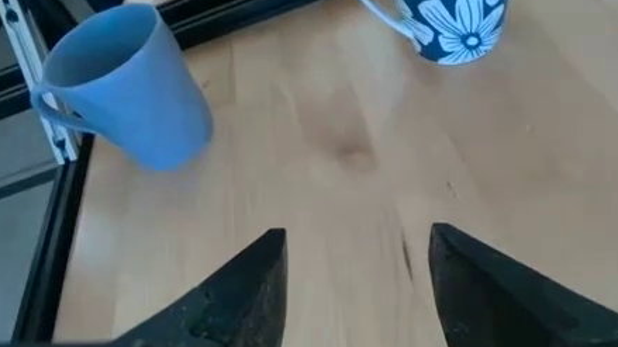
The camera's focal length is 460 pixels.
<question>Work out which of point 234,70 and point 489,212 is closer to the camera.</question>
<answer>point 489,212</answer>
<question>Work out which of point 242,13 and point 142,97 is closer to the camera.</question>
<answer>point 142,97</answer>
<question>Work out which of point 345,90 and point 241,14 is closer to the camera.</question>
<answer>point 345,90</answer>
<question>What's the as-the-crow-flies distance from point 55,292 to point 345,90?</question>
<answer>25.5 cm</answer>
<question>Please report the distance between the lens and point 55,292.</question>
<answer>32.0 cm</answer>
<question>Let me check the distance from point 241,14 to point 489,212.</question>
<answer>30.2 cm</answer>
